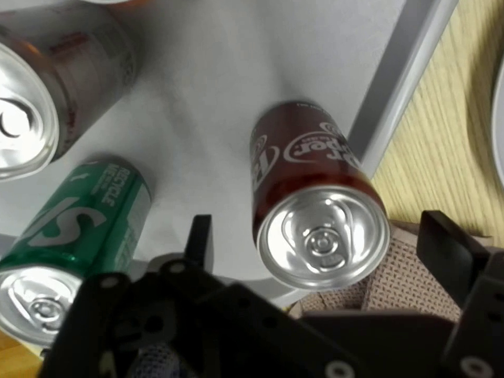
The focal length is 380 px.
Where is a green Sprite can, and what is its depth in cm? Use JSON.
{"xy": [75, 243], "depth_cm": 17.6}
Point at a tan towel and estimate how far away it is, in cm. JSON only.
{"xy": [400, 286], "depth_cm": 26.6}
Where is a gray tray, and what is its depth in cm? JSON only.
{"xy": [241, 55], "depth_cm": 22.0}
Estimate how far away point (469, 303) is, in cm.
8.7
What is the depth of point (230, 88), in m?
0.229
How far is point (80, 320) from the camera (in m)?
0.090
